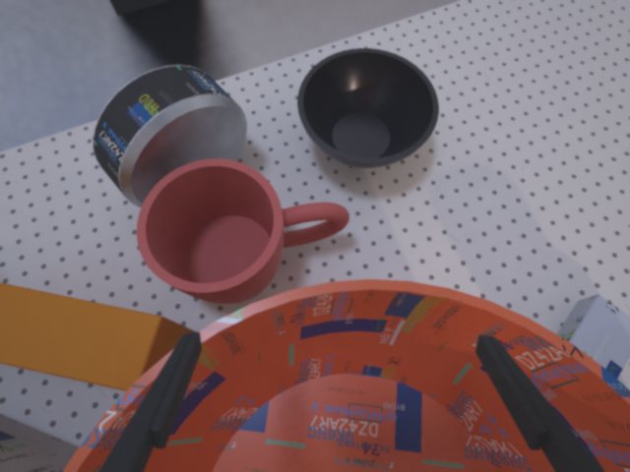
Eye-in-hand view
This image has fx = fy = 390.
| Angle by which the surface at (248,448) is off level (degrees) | 0 |
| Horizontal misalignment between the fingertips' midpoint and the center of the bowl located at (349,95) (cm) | 15.6 |
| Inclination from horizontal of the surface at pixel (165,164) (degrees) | 90 |
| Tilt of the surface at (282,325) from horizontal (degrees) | 80 |
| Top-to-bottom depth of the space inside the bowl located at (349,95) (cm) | 3.6 |
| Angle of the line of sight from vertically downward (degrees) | 21 |
